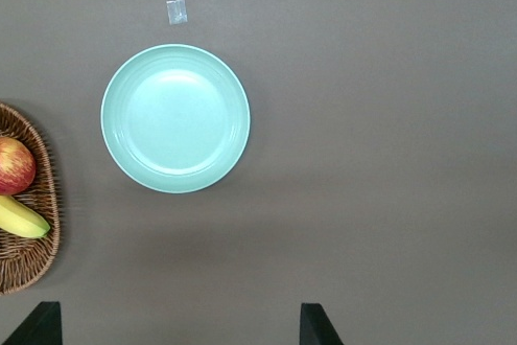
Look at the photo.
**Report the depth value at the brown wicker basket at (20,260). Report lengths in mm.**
Around 586 millimeters.

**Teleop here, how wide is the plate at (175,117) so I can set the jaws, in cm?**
Around 19.7 centimeters.

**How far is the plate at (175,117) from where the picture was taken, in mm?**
Around 556 millimeters.

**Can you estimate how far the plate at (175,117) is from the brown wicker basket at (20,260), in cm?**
Around 30.9 centimeters.

